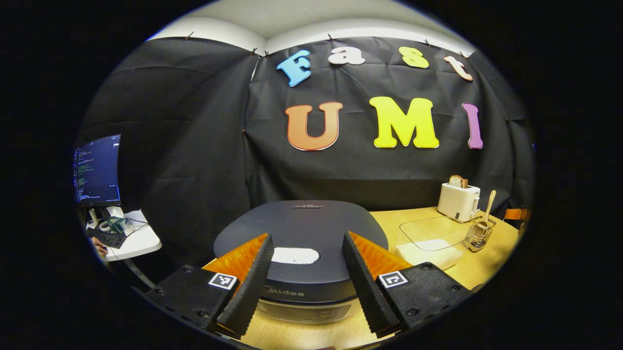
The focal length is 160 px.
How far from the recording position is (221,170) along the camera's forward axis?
0.751 metres

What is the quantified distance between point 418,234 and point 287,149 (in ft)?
2.356

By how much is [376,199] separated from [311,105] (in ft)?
2.123

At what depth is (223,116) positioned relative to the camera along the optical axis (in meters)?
0.725

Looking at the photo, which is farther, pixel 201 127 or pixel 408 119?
pixel 201 127

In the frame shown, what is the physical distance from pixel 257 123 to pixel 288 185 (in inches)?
17.69

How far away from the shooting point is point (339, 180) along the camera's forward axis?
716 mm

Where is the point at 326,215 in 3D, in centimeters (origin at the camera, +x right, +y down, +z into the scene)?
(2.5, 6.8, 23.5)

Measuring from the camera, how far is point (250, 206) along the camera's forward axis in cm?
86.4

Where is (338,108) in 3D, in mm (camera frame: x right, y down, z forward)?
(141, -395, 699)

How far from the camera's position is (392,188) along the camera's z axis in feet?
2.159

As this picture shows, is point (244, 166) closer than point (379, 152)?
No

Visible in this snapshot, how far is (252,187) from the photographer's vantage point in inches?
33.76

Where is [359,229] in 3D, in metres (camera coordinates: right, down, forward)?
(0.063, 0.077, 0.182)

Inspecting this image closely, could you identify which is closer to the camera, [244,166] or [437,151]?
[437,151]

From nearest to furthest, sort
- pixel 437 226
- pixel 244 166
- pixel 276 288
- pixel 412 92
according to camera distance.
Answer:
pixel 276 288 → pixel 437 226 → pixel 412 92 → pixel 244 166

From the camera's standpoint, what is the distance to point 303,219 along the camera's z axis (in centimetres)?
21.9

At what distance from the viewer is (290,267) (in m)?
0.112

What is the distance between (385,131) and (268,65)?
3.199 ft

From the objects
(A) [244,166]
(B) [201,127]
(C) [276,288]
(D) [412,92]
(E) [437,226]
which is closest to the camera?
(C) [276,288]

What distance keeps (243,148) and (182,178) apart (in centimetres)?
40.7

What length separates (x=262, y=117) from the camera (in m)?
0.805

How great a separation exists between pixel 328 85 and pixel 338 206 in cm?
77.2
